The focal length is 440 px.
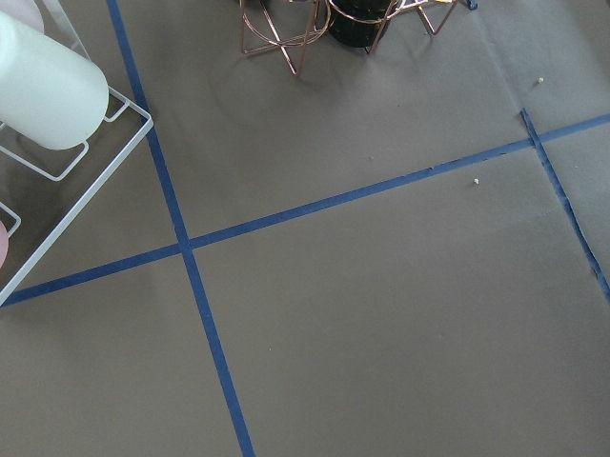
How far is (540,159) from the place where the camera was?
0.50 metres

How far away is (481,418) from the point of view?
42.0 centimetres

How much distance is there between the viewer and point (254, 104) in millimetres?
460

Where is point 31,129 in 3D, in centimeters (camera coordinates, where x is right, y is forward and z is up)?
(-19.4, 31.3, 7.2)

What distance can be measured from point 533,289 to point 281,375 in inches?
10.73

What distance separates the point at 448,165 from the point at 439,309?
156mm

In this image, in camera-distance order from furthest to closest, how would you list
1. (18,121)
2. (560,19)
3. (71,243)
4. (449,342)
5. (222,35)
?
(560,19) > (222,35) > (449,342) > (71,243) > (18,121)

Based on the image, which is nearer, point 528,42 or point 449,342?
point 449,342

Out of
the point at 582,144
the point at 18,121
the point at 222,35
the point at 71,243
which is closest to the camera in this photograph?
the point at 18,121

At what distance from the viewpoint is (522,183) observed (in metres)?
0.49

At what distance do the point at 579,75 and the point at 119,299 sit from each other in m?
0.57

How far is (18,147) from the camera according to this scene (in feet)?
1.35

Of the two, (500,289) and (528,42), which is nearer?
(500,289)

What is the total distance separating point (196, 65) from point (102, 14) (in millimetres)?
110

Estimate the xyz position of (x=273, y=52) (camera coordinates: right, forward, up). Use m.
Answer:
(-0.035, 0.478, 0.192)

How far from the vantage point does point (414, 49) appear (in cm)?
50.6

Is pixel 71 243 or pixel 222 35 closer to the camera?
pixel 71 243

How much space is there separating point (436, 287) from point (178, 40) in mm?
368

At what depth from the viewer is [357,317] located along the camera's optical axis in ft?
1.39

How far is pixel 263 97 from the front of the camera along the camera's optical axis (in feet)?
1.52

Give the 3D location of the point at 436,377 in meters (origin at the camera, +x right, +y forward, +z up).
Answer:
(0.124, 0.422, -0.140)

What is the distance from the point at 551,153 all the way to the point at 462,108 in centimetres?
11.4

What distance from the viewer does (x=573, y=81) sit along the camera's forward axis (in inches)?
20.85
